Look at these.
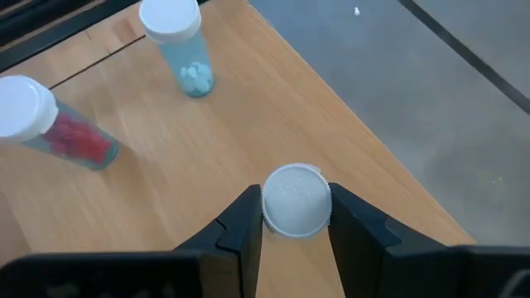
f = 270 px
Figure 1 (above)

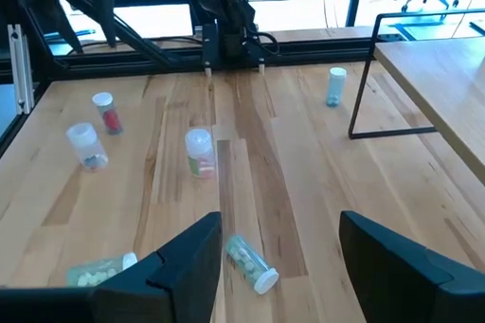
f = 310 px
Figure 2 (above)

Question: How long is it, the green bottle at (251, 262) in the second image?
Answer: 2.5 inches.

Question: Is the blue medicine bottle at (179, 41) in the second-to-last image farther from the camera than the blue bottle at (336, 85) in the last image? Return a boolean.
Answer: False

